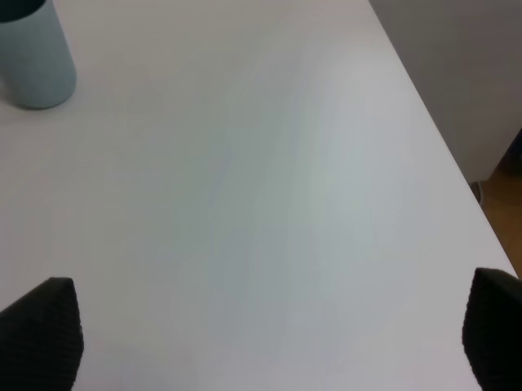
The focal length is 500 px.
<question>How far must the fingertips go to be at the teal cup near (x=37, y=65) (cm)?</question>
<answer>38.6</answer>
